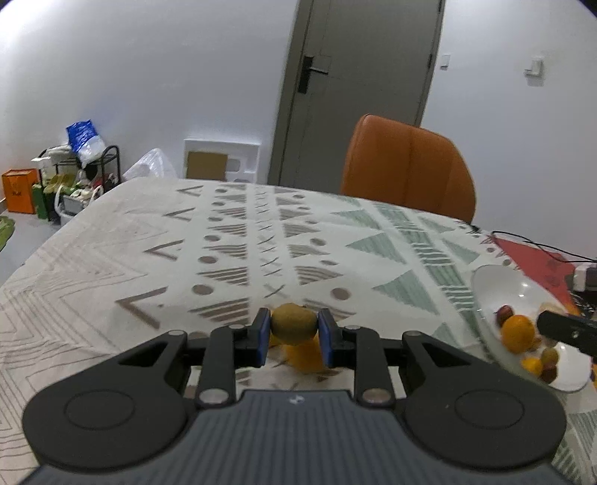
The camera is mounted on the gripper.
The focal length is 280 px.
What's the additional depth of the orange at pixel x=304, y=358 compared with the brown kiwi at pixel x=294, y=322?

about 38mm

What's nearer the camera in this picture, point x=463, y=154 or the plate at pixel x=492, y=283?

the plate at pixel x=492, y=283

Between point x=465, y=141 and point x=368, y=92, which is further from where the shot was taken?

point x=368, y=92

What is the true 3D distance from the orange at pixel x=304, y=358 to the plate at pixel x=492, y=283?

about 263mm

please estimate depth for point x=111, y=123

about 1321mm

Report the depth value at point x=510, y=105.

about 780mm

